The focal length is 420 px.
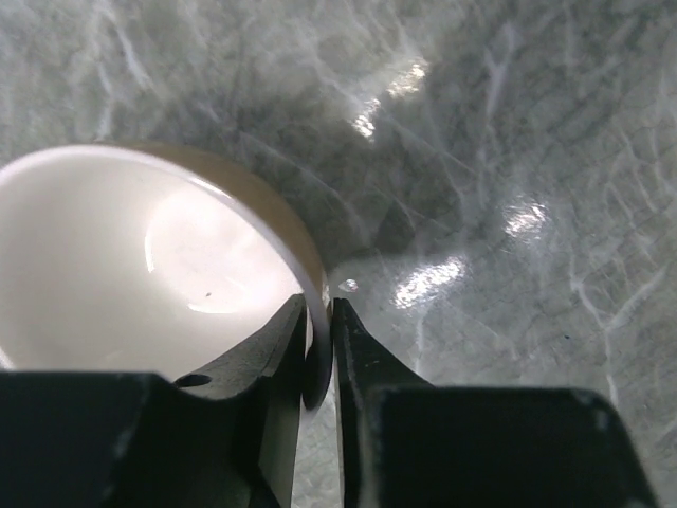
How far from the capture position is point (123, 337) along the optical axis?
167 mm

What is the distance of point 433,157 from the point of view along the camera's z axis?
14.4cm

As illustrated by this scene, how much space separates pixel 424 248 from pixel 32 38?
0.570 feet

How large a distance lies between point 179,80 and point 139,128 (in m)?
0.028

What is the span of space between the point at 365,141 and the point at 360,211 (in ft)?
0.087

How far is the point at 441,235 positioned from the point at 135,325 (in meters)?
0.129

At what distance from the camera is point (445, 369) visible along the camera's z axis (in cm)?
18.1

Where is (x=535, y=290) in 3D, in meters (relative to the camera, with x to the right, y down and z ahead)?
(0.075, 0.013, 0.156)

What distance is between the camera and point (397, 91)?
137 mm

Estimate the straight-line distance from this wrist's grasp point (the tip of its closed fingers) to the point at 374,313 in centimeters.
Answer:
3.7

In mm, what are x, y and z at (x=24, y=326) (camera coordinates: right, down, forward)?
(-104, 23, 137)

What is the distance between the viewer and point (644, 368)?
0.520ft

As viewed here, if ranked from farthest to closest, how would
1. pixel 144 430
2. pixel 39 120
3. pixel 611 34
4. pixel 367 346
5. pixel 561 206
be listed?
pixel 39 120 > pixel 561 206 > pixel 611 34 > pixel 367 346 > pixel 144 430

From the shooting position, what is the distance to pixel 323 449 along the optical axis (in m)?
0.224

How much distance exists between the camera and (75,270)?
0.494ft

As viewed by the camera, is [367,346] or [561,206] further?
[561,206]

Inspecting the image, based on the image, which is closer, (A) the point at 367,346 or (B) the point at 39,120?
(A) the point at 367,346

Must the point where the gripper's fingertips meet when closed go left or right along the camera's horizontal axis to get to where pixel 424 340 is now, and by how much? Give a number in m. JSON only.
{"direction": "right", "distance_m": 0.043}

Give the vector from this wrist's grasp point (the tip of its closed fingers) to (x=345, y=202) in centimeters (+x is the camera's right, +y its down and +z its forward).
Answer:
(0.9, -3.8, 1.0)

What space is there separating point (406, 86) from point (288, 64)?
1.63 inches

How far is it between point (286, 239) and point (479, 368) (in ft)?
0.353

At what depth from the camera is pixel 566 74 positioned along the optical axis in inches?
4.87

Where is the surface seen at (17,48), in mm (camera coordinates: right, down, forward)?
(-128, -83, 164)

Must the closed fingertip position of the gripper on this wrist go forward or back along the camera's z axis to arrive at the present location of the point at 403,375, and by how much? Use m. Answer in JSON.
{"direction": "back", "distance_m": 0.069}

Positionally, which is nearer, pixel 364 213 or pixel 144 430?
pixel 144 430

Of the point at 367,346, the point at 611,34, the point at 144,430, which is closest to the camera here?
the point at 144,430

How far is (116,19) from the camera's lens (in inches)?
5.89
